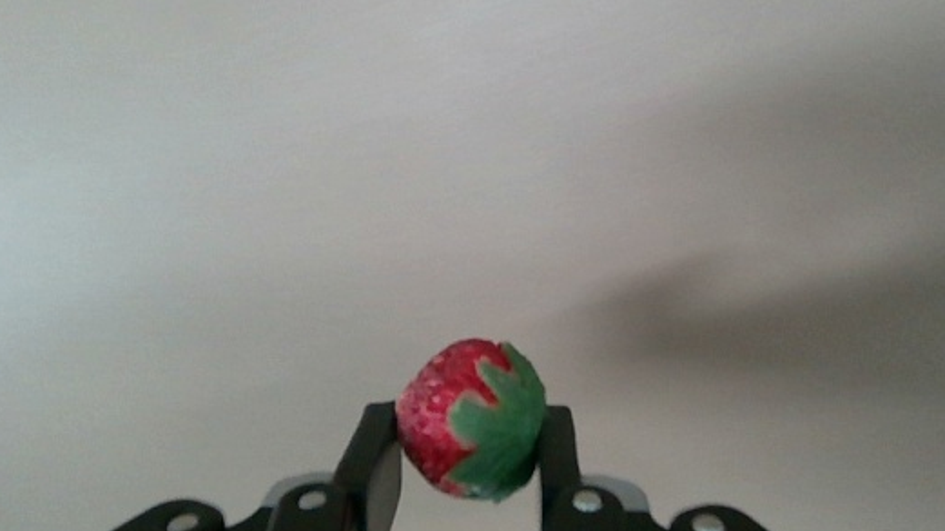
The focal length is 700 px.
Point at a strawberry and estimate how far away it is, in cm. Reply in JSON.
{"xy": [470, 414], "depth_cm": 14.1}
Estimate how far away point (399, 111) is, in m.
0.233
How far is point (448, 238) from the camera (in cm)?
23.8
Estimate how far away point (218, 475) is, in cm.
29.7
